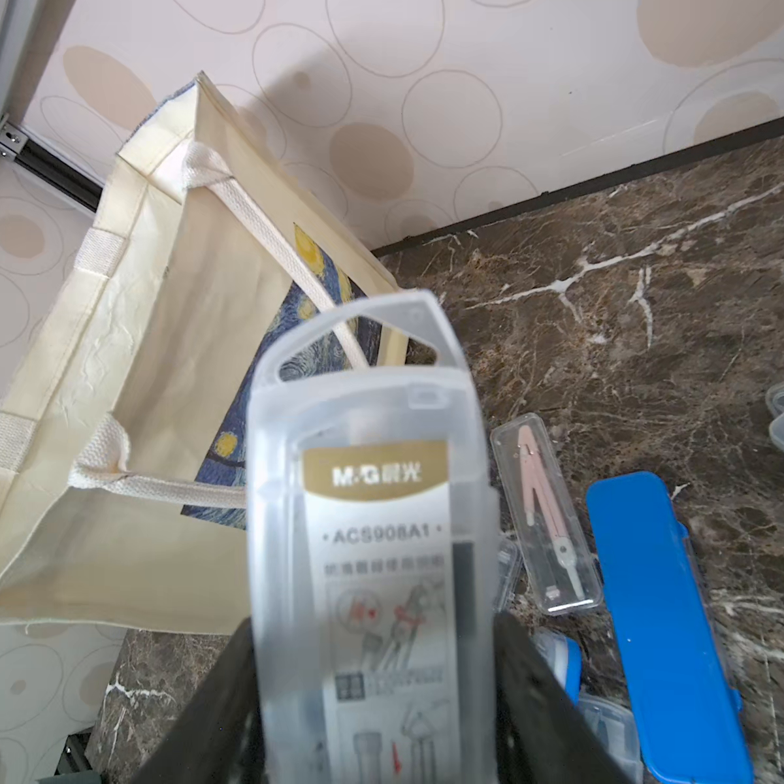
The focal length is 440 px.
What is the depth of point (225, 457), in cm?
30.4
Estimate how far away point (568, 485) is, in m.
0.337
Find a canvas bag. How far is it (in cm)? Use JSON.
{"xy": [91, 526], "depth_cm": 24.2}
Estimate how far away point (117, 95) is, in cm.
52.2
